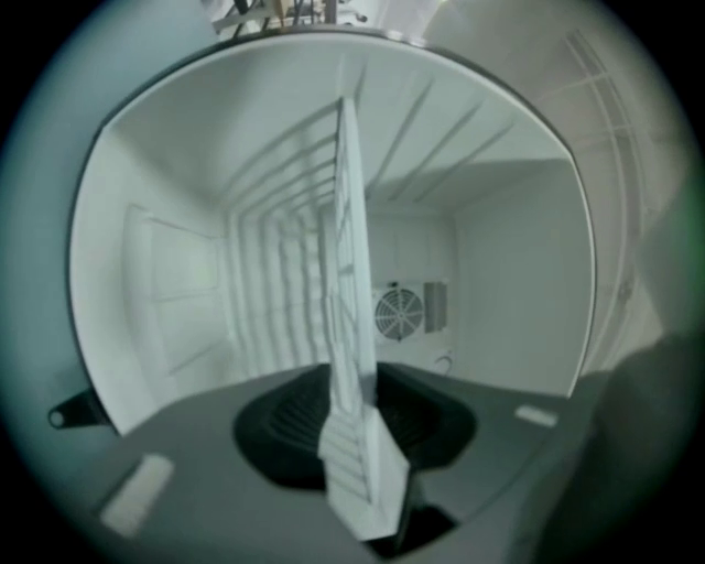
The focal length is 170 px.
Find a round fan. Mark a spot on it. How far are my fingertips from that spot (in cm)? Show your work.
Where the fingertips would meet: pixel (365, 358), depth ≈ 11.0 cm
Round fan: pixel (393, 315), depth ≈ 24.9 cm
Forward = object depth - fingertip depth = 24.9 - 11.0 = 13.9 cm
Right of the fingertips ≈ 5.3 cm
Down from the fingertips ≈ -0.1 cm
Distance = sqrt(forward^2 + right^2 + down^2) = sqrt(13.9^2 + 5.3^2 + (-0.1)^2) = 14.9 cm
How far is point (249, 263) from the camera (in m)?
0.209
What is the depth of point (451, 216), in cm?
25.9
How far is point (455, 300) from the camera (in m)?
0.267
